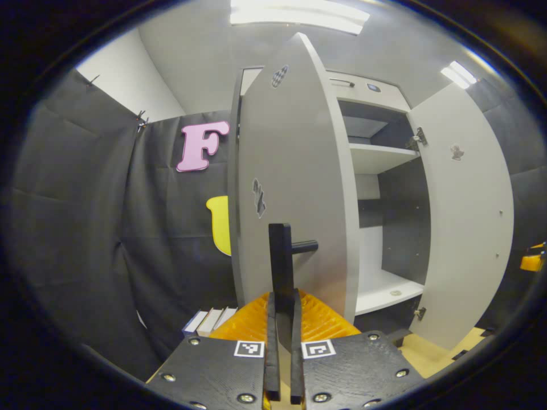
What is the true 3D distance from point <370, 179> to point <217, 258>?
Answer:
0.676 m
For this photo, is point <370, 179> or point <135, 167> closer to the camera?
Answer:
point <370, 179>
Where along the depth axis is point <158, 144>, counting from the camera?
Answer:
0.766 m
